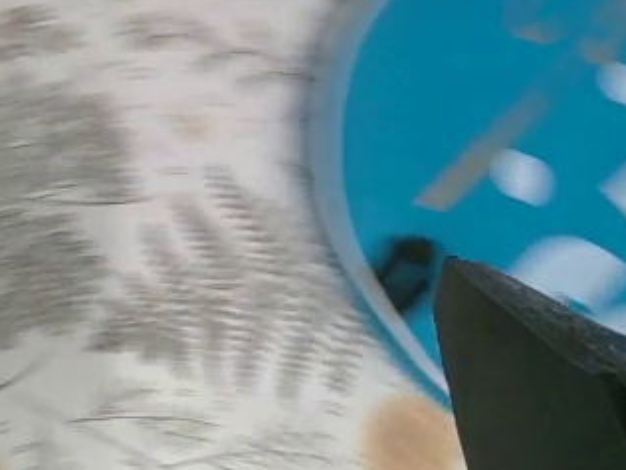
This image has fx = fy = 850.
Input: the depth at the spot at 48,348? Tell me briefly.
Output: Roughly 31.6 cm.
Input: i need the depth for the spot at 52,415
Tell me briefly.
Output: Approximately 31.4 cm.
Input: Find the distance between the spot at 385,191 and the spot at 619,262. Tell me briefly.
Output: Roughly 10.7 cm.
Input: For the spot at 619,262 and the spot at 462,298, whose distance to the camera is larger? Tell me briefly.
Output: I think the spot at 619,262.
Input: What's the distance to the spot at 385,191 from the camera position? Tell me briefly.
Output: The spot at 385,191 sits about 35.1 cm away.
Input: Estimate the distance between the camera and the spot at 617,94. Tell me briefly.
Output: 38.9 cm from the camera.
